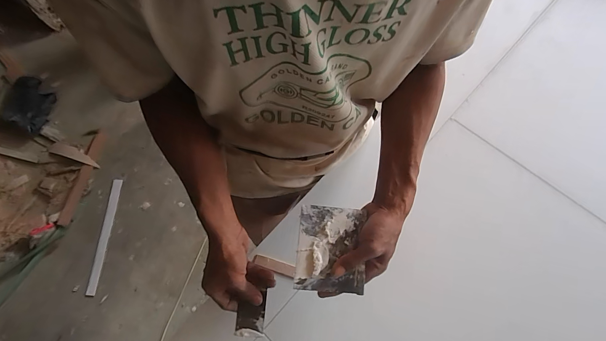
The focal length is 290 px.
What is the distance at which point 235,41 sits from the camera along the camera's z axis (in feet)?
0.839

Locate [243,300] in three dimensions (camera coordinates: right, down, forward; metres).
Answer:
(-0.094, 0.207, 0.467)

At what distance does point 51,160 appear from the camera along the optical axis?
158.2cm

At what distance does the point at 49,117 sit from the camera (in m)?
1.637

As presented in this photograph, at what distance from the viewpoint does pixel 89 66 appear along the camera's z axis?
69.56 inches

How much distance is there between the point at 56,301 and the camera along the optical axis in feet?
4.435

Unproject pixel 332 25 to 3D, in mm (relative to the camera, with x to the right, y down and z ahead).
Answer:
(27, -133, 271)

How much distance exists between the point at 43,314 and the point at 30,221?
46.4 cm

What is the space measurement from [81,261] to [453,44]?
1.704 meters

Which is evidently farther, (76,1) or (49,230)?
(49,230)

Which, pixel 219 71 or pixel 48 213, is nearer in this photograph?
pixel 219 71

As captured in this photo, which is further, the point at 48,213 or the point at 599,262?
the point at 48,213

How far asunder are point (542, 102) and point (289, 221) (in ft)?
3.519

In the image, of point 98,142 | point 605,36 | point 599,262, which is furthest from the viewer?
point 98,142

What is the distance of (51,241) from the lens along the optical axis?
4.727ft

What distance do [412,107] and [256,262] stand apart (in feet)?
1.253

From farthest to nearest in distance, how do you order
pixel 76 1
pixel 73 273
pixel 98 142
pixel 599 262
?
pixel 98 142 > pixel 73 273 > pixel 599 262 > pixel 76 1

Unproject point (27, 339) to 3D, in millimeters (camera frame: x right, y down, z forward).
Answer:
(-1240, 759, 1326)

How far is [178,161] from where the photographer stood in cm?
42.0

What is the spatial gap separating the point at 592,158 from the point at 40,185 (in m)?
2.351

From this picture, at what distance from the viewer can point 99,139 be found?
1.578 m

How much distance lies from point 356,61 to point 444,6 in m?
0.102

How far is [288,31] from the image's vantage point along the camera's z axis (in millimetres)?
249
